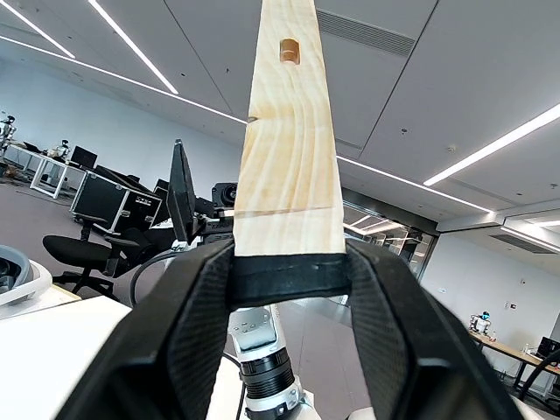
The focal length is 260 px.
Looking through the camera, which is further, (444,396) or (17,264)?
(17,264)

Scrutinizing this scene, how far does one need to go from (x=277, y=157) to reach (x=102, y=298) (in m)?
0.87

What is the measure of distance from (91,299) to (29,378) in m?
0.34

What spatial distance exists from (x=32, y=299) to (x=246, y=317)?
651mm

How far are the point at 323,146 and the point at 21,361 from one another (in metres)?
0.64

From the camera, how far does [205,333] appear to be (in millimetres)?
71

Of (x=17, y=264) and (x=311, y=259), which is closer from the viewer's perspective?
(x=311, y=259)

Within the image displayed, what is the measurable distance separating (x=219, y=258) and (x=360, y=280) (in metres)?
0.04

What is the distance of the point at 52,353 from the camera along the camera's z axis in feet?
1.65

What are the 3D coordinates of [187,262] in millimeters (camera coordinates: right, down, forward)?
(-27, 9, 73)

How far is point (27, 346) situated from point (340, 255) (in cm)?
67.7

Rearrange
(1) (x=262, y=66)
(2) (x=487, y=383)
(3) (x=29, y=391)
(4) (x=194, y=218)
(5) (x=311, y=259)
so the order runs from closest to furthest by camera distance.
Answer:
(2) (x=487, y=383) < (5) (x=311, y=259) < (1) (x=262, y=66) < (4) (x=194, y=218) < (3) (x=29, y=391)

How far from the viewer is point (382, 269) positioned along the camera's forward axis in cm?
6.9

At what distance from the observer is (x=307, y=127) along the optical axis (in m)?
0.12

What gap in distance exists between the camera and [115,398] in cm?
4.9

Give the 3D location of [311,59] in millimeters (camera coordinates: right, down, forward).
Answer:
(13, -88, 137)

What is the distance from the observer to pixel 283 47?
0.14 meters

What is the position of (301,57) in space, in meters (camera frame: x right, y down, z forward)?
(0.008, -0.089, 0.137)

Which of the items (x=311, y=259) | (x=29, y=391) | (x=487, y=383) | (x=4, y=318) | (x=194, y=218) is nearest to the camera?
(x=487, y=383)

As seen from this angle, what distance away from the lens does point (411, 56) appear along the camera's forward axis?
6.871 feet

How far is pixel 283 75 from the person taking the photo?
0.13m

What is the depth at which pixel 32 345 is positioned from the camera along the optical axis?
502mm
